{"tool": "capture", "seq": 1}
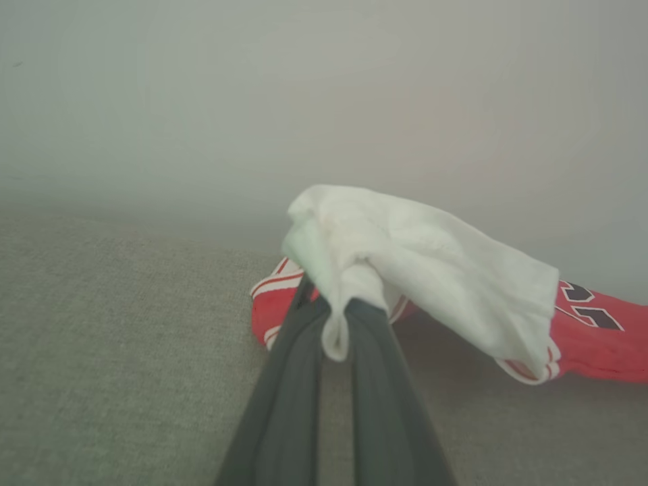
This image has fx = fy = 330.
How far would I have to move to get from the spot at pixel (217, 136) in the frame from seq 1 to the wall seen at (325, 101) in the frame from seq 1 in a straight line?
~128 mm
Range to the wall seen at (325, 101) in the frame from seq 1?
~343 mm
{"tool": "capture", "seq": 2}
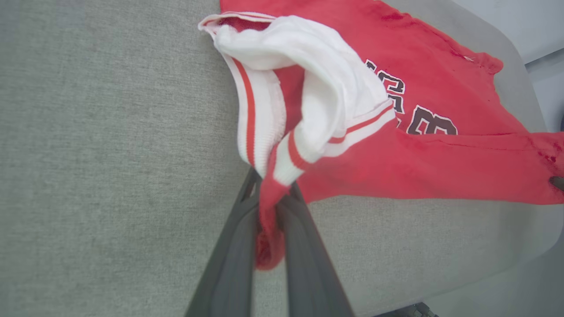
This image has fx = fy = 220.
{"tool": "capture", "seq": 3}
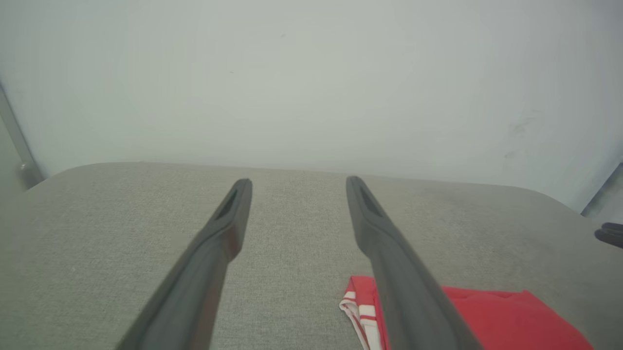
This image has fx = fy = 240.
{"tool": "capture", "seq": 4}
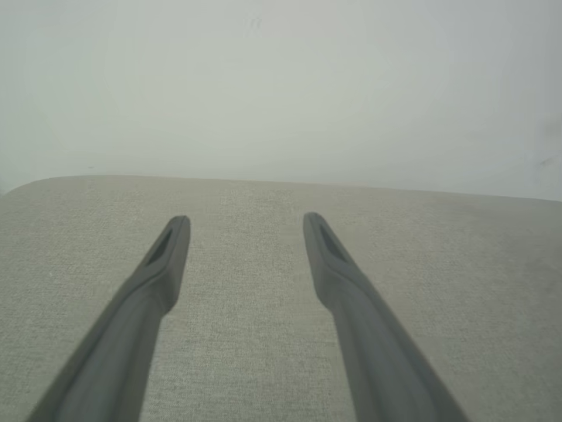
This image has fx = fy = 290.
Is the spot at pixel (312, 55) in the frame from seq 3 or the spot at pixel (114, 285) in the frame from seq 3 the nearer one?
the spot at pixel (114, 285) in the frame from seq 3
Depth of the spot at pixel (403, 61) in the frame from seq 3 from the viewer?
~593 mm
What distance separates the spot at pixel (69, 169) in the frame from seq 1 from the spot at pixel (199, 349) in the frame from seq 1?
~351 mm
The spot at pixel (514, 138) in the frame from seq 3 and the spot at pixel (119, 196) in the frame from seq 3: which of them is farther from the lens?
the spot at pixel (514, 138) in the frame from seq 3
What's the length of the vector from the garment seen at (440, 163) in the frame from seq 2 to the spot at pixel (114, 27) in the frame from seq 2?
~334 mm
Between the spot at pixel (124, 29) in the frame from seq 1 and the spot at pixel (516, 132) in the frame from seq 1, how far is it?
~413 mm
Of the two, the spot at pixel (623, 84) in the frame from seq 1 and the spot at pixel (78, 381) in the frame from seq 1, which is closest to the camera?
the spot at pixel (78, 381) in the frame from seq 1
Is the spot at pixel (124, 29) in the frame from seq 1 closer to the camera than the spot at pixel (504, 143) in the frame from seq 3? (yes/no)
yes
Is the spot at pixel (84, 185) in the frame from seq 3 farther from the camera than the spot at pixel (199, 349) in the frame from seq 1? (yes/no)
yes
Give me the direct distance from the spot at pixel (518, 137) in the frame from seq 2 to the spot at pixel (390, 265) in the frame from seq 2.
~252 mm
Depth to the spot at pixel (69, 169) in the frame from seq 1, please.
~414 mm
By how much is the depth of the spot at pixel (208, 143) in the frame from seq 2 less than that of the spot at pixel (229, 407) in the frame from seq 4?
30 mm
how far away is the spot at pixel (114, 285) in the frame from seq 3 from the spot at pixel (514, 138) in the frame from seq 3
~994 mm
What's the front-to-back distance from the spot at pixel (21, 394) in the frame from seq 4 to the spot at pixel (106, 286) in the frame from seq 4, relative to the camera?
~84 mm
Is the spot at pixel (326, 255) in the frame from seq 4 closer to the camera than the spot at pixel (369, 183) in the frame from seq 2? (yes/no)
yes
